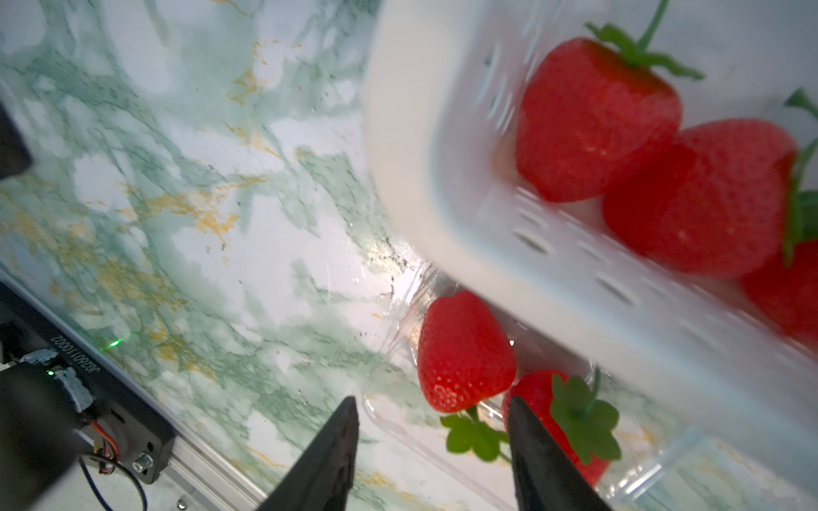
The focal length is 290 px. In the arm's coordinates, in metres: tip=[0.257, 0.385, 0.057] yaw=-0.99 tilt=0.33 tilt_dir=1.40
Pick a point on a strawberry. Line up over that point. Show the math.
Strawberry: at (467, 364)
Where the gripper would land: (433, 381)
Offset right in the picture ~ 0.013 m
Offset up in the picture ~ 0.007 m
Picture right, in the arm's axes = (cos(yaw), sin(yaw)) = (cos(-0.99), sin(-0.99)) = (0.549, -0.836)
Picture up, in the arm's axes = (-sin(yaw), cos(yaw)) = (0.836, 0.549)
Move = offset right * picture right + offset up * picture up = 0.013 * (0.549, -0.836) + 0.007 * (0.836, 0.549) = (0.013, -0.007) m
Goal = tip + move = (0.257, 0.385) + (0.013, -0.007) = (0.270, 0.378) m
Length of the move = sqrt(0.013**2 + (-0.007)**2) = 0.015 m
Lined up before moving (within 0.02 m)? 0.015 < 0.02, so yes
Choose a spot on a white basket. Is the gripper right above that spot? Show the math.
White basket: at (458, 54)
Where the gripper would land: (433, 381)
Offset right in the picture ~ 0.014 m
Offset up in the picture ~ 0.085 m
Picture right, in the arm's axes = (cos(yaw), sin(yaw)) = (cos(-0.99), sin(-0.99)) = (0.549, -0.836)
Picture up, in the arm's axes = (-sin(yaw), cos(yaw)) = (0.836, 0.549)
Move = offset right * picture right + offset up * picture up = 0.014 * (0.549, -0.836) + 0.085 * (0.836, 0.549) = (0.079, 0.035) m
Goal = tip + move = (0.257, 0.385) + (0.079, 0.035) = (0.336, 0.420) m
Length of the move = sqrt(0.079**2 + 0.035**2) = 0.086 m
Lined up (within 0.02 m)? 0.086 >= 0.02, so no
